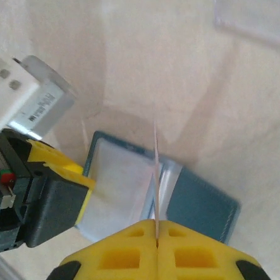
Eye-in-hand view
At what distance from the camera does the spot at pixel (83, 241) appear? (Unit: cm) 25.8 centimetres
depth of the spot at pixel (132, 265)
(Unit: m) 0.071 metres
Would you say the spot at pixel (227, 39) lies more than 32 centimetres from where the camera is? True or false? false
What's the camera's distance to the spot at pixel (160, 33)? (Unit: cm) 21.2 centimetres
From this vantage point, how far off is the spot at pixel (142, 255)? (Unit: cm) 6.6 centimetres
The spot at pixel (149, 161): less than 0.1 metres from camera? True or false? false
